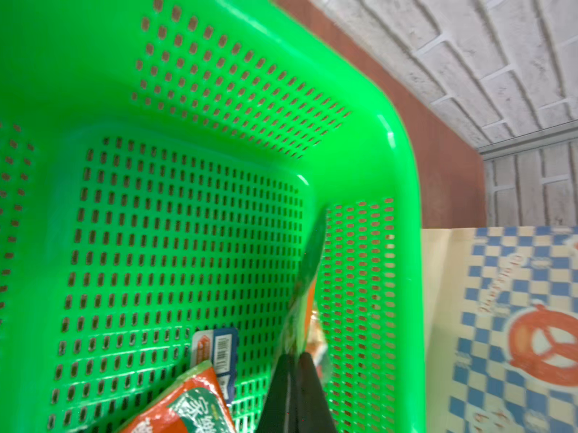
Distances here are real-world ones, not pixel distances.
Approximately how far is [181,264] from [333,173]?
5.42 inches

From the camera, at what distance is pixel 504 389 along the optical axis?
6.94 inches

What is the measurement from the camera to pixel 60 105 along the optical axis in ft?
0.429

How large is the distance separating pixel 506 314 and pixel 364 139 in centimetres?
18.5

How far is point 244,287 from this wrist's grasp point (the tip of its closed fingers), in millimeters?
108

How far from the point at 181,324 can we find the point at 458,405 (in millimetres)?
228

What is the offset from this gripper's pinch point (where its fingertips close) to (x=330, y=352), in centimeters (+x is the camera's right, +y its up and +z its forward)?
(3.4, -6.1, 11.8)

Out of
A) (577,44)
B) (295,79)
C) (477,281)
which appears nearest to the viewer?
(295,79)

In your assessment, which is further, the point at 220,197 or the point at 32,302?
the point at 220,197

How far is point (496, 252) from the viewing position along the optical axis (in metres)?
0.224

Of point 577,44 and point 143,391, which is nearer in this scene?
point 143,391

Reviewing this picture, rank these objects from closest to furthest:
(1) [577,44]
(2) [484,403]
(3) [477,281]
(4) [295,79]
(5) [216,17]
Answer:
(5) [216,17], (4) [295,79], (2) [484,403], (3) [477,281], (1) [577,44]

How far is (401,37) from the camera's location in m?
0.346

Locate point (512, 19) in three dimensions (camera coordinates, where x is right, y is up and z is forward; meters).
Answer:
(0.295, 0.243, 0.313)

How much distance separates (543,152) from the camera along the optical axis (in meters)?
0.550

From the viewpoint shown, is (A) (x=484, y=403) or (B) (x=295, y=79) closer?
(B) (x=295, y=79)

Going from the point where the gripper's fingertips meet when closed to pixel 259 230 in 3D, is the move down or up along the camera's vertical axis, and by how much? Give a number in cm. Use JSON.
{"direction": "up", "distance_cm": 4.1}

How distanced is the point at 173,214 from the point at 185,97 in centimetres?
7.1

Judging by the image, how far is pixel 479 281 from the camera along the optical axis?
0.221 m

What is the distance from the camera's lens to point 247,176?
0.203 metres

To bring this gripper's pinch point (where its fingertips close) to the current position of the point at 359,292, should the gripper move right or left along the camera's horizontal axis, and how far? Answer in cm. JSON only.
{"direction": "right", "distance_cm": 5.5}

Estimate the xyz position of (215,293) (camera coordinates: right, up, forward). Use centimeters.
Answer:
(-5.5, -5.5, 18.5)

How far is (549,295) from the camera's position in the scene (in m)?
0.184

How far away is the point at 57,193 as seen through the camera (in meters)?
0.137

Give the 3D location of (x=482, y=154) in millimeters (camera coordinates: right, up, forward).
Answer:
(493, 146, 600)

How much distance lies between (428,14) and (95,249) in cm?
43.0

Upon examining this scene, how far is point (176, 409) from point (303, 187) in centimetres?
18.3
